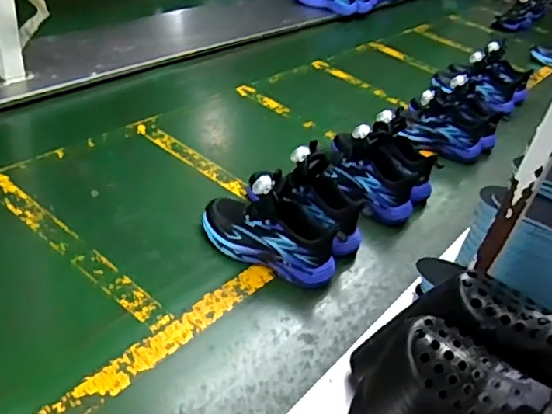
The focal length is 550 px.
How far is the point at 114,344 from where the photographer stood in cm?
64.8

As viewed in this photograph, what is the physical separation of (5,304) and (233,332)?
285 millimetres

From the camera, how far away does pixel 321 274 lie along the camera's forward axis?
76.7 centimetres

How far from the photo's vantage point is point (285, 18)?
1.783 m

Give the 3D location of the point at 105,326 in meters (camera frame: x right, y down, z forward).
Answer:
(-0.209, 0.147, 0.667)

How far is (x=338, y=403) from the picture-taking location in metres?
0.607

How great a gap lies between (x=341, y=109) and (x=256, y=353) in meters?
0.696

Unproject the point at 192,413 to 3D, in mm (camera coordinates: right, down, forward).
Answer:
(-91, 224, 585)

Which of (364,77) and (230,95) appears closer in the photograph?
(230,95)

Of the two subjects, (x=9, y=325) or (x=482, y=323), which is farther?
(x=9, y=325)

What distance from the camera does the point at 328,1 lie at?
1.730 m

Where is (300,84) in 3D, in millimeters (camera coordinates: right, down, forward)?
(57, -289, 1304)

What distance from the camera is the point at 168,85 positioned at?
125.4 cm

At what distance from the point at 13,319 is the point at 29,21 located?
64.6 centimetres

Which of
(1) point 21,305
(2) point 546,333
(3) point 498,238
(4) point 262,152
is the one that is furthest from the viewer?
(4) point 262,152

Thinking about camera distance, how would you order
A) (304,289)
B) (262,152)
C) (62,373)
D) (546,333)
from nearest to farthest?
(546,333) → (62,373) → (304,289) → (262,152)

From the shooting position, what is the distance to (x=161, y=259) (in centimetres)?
78.0

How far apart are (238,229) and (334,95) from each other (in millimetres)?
604

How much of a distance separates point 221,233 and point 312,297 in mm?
162

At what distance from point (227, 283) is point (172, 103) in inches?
23.57

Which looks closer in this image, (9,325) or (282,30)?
(9,325)

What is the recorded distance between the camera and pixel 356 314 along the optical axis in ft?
2.457

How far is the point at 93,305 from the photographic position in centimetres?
69.0
